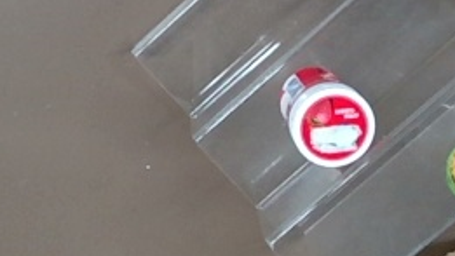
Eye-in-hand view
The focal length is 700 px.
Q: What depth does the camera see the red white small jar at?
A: The red white small jar appears at a camera distance of 41.0 centimetres.
